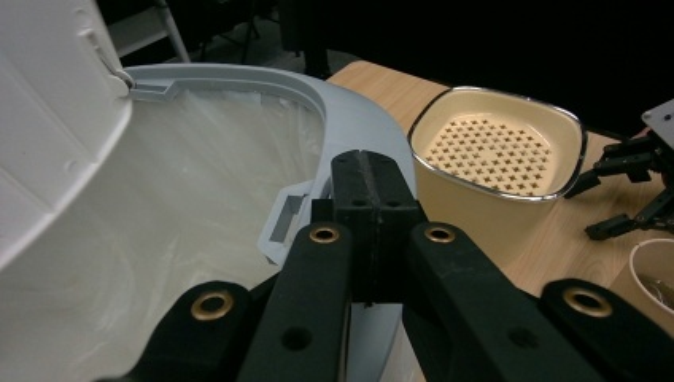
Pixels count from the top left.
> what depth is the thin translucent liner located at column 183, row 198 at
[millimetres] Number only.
241
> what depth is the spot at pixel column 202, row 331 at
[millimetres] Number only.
54
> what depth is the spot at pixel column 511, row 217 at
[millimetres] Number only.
284
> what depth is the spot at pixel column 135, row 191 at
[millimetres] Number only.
225
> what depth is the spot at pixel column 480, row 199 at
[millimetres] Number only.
277
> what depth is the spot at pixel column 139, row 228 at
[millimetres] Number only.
237
